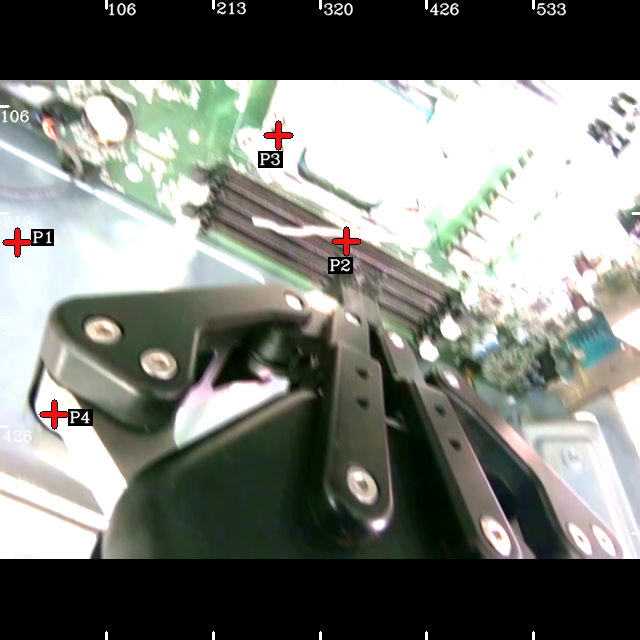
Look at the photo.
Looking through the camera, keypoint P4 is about 2.9in away.
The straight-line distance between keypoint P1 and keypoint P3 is 4.9in.
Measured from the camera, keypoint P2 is 8.1in away.
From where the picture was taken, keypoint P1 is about 6.8in away.
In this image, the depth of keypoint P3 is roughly 6.9in.
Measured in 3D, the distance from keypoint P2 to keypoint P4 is 6.2in.
